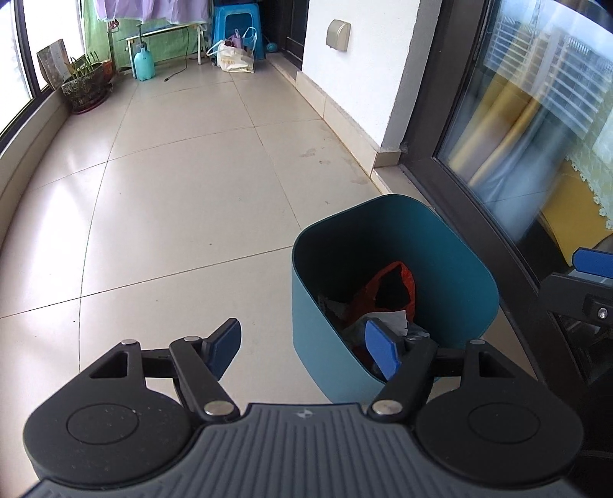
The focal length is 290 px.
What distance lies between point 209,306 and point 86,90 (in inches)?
62.25

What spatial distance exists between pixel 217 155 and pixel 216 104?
1.473 feet

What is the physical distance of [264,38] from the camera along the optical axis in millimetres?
1566

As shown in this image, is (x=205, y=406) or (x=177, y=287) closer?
(x=205, y=406)

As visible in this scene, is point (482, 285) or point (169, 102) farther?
point (169, 102)

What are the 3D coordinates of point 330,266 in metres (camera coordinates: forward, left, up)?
(0.444, -0.040, -0.020)

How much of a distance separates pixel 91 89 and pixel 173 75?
550 millimetres

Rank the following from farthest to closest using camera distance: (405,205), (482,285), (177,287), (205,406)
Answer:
(177,287) > (405,205) > (482,285) > (205,406)

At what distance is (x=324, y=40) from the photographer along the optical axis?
0.914m

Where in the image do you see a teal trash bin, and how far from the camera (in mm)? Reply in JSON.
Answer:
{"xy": [337, 290], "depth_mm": 502}

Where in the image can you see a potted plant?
(82, 86)

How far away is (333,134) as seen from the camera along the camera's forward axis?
103.3cm

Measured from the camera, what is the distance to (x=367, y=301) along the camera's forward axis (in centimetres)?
48.1

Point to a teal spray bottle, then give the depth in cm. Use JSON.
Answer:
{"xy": [143, 63], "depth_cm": 131.4}

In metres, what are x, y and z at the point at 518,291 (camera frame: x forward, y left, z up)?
(0.540, -0.512, -0.092)

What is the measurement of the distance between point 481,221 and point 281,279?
1.686 ft

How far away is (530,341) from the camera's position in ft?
1.663

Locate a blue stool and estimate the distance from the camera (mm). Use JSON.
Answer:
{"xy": [235, 23], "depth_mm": 1347}

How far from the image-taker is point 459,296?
38.1 cm

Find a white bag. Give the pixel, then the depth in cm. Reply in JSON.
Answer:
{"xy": [233, 57], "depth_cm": 135.1}

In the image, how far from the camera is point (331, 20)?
2.681 ft

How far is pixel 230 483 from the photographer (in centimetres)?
3.7

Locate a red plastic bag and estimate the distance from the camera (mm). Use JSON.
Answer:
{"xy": [402, 287], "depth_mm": 481}
